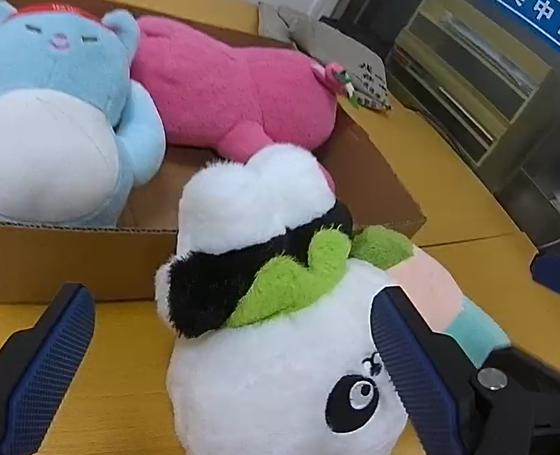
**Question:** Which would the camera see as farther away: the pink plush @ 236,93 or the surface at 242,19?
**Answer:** The surface at 242,19.

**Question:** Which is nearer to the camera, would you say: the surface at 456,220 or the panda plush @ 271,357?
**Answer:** The panda plush @ 271,357.

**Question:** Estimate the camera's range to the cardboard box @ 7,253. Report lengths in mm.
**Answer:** ~207 millimeters.

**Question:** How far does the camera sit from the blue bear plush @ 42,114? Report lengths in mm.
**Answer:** ~229 millimeters.

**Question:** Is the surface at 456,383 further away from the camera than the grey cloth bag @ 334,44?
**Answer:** No.

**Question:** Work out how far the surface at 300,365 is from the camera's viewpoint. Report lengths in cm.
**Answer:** ~19.2 centimeters.

